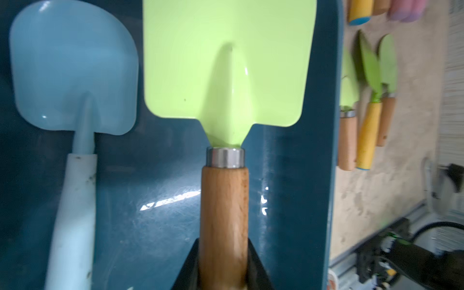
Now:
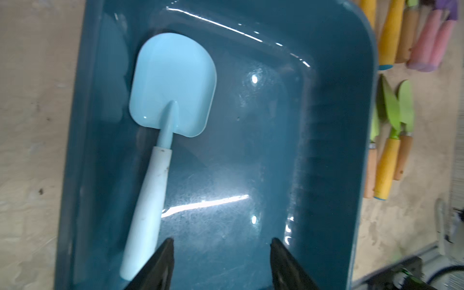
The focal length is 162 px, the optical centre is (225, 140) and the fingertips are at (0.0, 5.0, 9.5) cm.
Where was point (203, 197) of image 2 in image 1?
[152, 202]
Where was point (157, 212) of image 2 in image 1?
[83, 233]
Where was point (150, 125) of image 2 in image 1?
[56, 127]
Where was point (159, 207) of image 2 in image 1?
[85, 226]
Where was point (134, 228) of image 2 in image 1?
[51, 258]
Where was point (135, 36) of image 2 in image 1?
[6, 8]
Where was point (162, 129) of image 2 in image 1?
[76, 131]
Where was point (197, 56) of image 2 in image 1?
[104, 27]
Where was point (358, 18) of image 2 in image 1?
out of view
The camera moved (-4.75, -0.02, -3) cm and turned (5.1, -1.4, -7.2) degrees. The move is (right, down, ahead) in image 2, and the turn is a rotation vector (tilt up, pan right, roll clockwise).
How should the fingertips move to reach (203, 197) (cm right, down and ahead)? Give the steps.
In image 1: (152, 202)
Lens distortion: small
Without the rotation = (152, 202) rotated by (-5.1, 1.4, 7.2) degrees = (146, 208)
Shift in x = 146 − 203 = -57 px
Pixels from centre = 146 − 225 = -79 px
Depth = (focal length × move right − pixels from centre × move ahead) / shift = (162 × (-4.75) − (-79) × (-3)) / (-57) = (-769.5 − 237) / (-57) = -1006.5 / (-57) = 17.7 cm
Right of the camera ≈ -2.4 cm
Down from the camera ≈ 5.8 cm
From the fingertips = (right, down, depth) − fingertips = (-2.4, 5.8, 17.7) − (0.0, 5.0, 9.5) = (-2.4, 0.8, 8.2) cm
Between the fingers? no
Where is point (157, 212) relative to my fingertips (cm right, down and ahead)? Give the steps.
In image 1: (83, 233)
Lens distortion: small
Without the rotation = (83, 233) rotated by (-5.1, 1.4, 7.2) degrees = (71, 231)
Shift in x = 71 − 157 = -86 px
Pixels from centre = 71 − 225 = -154 px
Depth = (focal length × move right − pixels from centre × move ahead) / shift = (162 × (-4.75) − (-154) × (-3)) / (-86) = (-769.5 − 462) / (-86) = -1231.5 / (-86) = 14.3 cm
Right of the camera ≈ -5.9 cm
Down from the camera ≈ 5.9 cm
From the fingertips = (right, down, depth) − fingertips = (-5.9, 5.9, 14.3) − (0.0, 5.0, 9.5) = (-5.9, 0.9, 4.8) cm
Between the fingers? no
